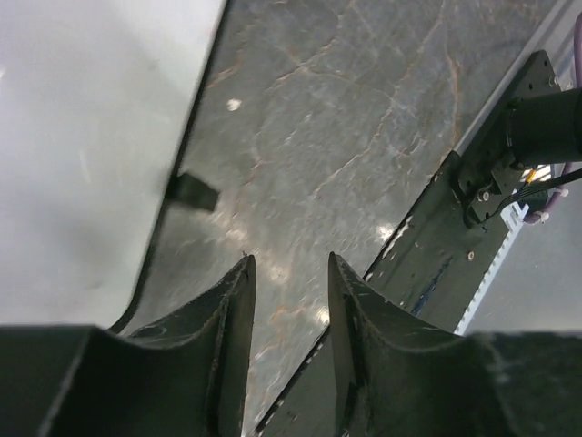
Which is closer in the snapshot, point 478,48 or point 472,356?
point 472,356

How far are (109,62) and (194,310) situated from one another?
0.384 ft

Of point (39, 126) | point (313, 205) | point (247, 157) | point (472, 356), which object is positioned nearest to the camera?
point (472, 356)

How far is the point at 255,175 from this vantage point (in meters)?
0.217

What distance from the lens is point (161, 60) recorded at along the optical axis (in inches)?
6.11

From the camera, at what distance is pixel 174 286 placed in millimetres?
195

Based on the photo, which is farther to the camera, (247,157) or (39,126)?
(247,157)

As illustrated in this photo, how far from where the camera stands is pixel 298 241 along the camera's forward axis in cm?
23.4

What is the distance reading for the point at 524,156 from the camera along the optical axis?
1.064ft

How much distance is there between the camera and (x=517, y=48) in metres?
0.358

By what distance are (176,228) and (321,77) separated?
0.136 meters

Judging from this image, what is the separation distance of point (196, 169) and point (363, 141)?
4.87 inches

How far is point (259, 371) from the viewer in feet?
0.733

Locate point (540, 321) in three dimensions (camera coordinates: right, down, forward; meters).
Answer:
(0.277, 0.116, 0.401)

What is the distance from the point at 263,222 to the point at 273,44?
0.110m

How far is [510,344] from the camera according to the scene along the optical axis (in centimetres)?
3.6

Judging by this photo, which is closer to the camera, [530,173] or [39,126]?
[39,126]

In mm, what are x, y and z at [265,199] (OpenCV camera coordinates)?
(-19, -12, 221)

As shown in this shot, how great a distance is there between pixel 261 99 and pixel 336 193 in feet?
0.262

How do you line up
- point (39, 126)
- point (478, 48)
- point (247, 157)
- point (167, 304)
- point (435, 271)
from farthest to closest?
point (478, 48) → point (435, 271) → point (247, 157) → point (167, 304) → point (39, 126)

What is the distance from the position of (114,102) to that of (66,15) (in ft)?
0.115

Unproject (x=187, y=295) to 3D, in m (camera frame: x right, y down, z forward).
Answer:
(-0.061, 0.042, 0.198)

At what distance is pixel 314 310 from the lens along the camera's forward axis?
0.243 m
